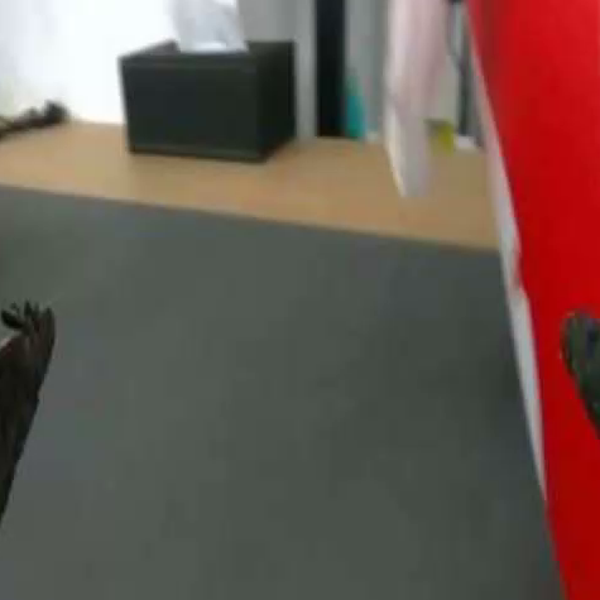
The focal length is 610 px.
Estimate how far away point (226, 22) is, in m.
0.77
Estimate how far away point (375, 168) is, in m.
0.71
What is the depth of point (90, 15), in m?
0.94
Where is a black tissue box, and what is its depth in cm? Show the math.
Location: (207, 105)
Endpoints: (124, 101), (294, 101)
Apparent size = 294 - 124 = 170 px
Real size ≈ 22.6 cm
Distance from the camera = focal length × real size / apparent size = 610 × 22.6 / 170 = 81.1 cm
